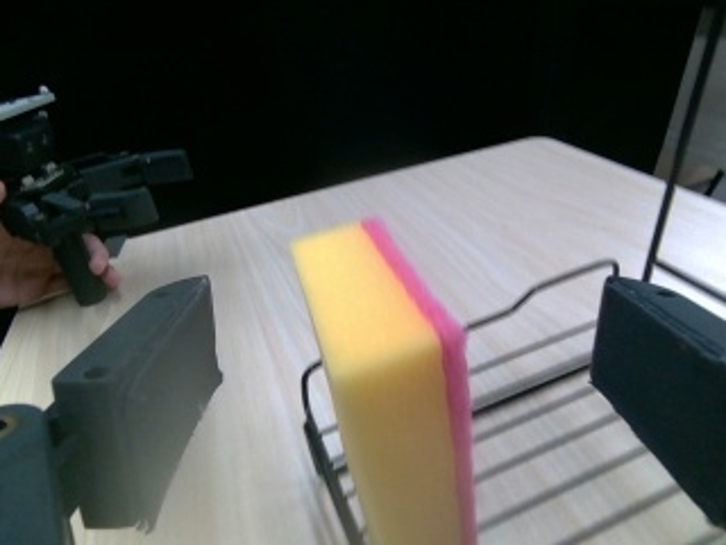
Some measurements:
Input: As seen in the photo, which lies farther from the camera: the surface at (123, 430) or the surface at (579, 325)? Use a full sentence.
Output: Between the surface at (579, 325) and the surface at (123, 430), the one that lies farther from the camera is the surface at (579, 325).
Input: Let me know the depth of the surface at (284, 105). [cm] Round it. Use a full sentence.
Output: The z-distance from the camera to the surface at (284, 105) is 113 cm.
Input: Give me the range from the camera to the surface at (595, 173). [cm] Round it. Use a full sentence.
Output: The estimated depth of the surface at (595, 173) from the camera is 50 cm.
